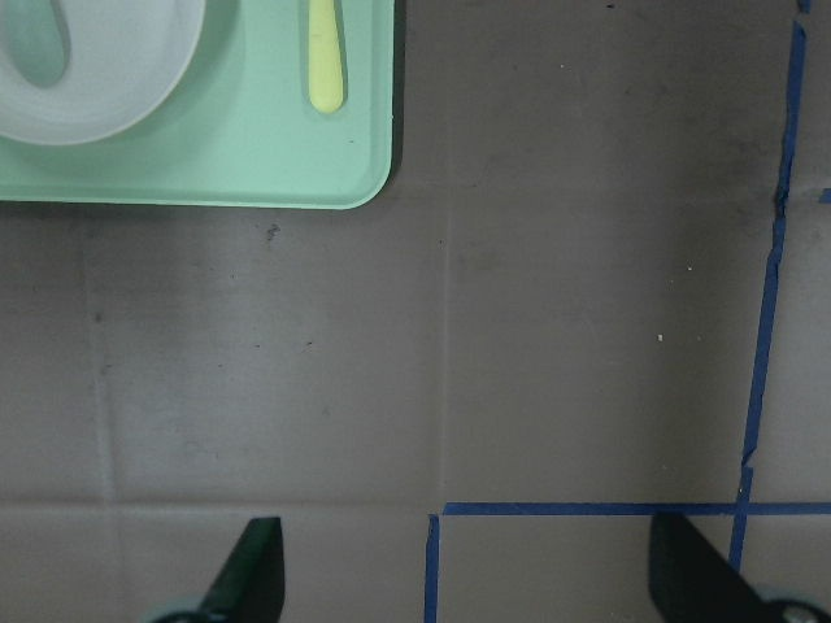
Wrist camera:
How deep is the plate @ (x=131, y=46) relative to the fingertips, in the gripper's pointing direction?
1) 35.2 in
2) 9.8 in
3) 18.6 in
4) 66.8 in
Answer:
2
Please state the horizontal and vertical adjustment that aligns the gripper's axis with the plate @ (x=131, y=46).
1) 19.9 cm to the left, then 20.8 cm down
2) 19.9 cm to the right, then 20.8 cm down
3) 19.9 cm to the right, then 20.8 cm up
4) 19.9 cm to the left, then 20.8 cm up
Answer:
4
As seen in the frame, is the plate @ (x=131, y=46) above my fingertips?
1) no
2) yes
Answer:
2
